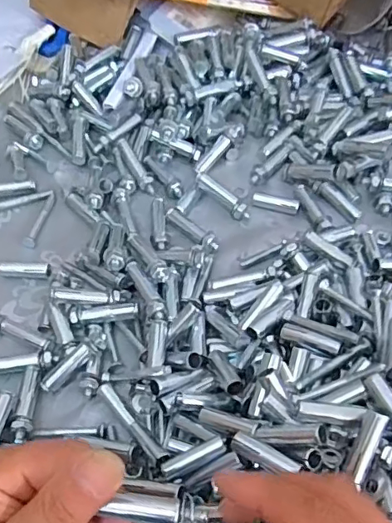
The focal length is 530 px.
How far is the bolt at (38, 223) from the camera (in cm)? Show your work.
Edge pixels: (55, 192), (27, 247)
Physical size ≈ 5.1 cm
Apparent size = √((55 − 27)² + (247 − 192)²) = 62 px
Depth = focal length × physical size / apparent size = 530 × 5.1 / 62 = 43.6 cm
